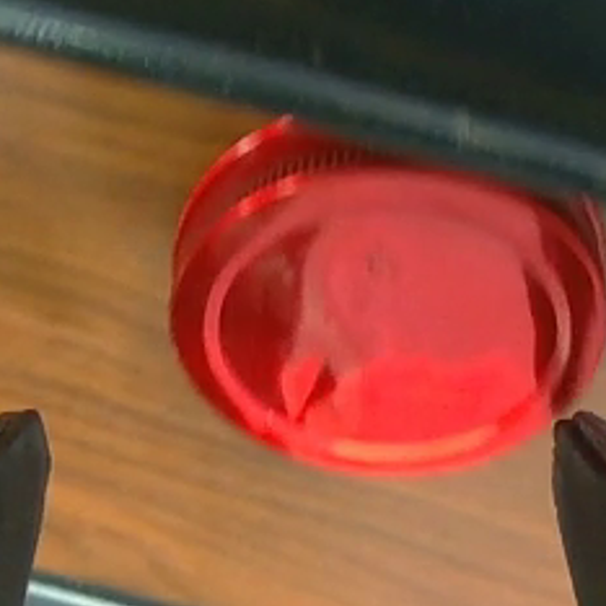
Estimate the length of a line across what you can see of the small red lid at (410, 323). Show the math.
Real size ≈ 6.4 cm
Endpoints: (175, 258), (594, 375)
Size in the image = √((594 - 175)² + (375 - 258)²) = 435 px
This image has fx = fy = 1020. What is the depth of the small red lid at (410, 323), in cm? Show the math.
Distance = focal length × real size / size in the image = 1020 × 6.4 / 435 = 15.0 cm
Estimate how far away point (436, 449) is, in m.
0.165
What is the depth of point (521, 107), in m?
0.112
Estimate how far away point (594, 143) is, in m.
0.111
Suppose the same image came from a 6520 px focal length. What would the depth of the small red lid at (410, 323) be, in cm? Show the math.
Distance = focal length × real size / size in the image = 6520 × 6.4 / 435 = 95.9 cm
